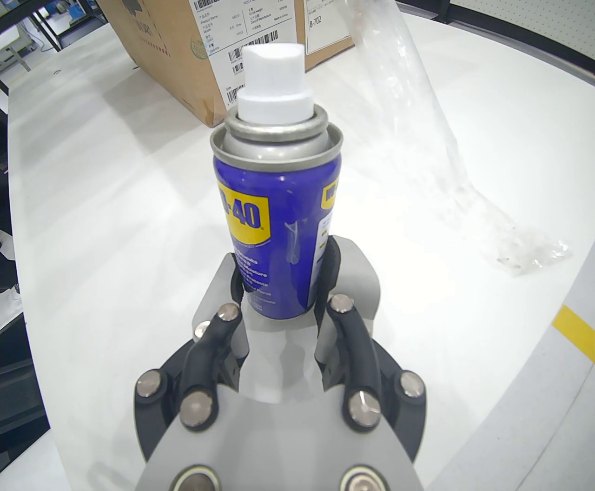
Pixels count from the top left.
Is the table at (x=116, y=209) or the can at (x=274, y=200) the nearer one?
the can
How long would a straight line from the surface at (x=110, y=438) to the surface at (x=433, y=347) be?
about 7.8 inches
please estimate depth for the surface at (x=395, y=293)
about 5.5 inches
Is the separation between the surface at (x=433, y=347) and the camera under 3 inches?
no
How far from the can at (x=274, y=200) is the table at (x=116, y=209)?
about 8.3 inches
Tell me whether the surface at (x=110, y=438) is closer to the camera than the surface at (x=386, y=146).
yes
